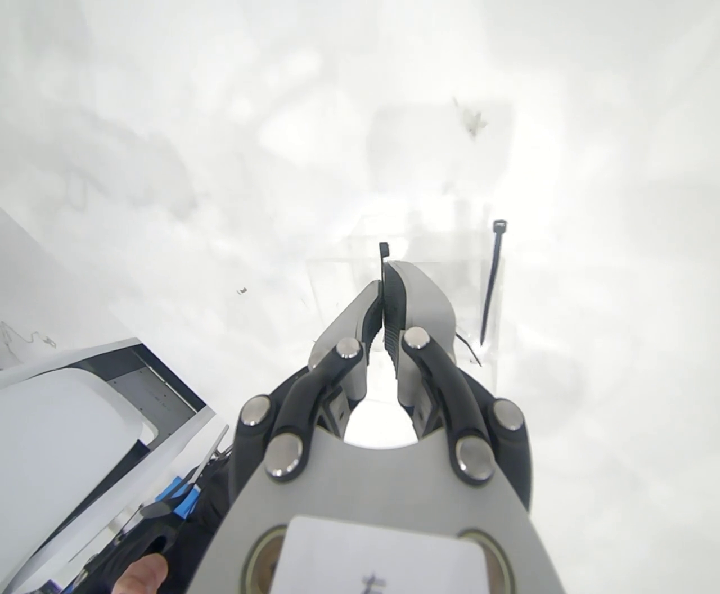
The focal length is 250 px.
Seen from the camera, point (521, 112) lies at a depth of 11.0 cm.
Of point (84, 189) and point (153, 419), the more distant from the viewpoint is point (153, 419).
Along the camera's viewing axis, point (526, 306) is 14.2 cm out.
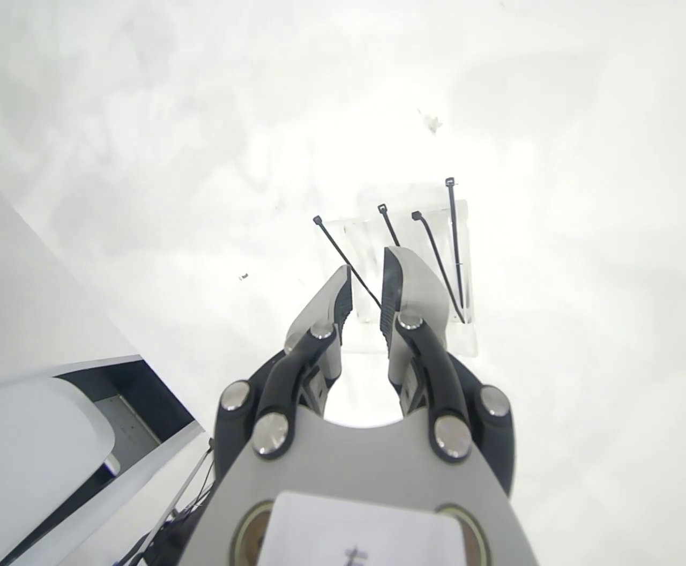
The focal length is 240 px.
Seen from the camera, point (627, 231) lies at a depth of 14.2 cm.
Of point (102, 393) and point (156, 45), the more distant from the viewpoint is point (102, 393).
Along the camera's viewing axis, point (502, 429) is 6.3 cm out.
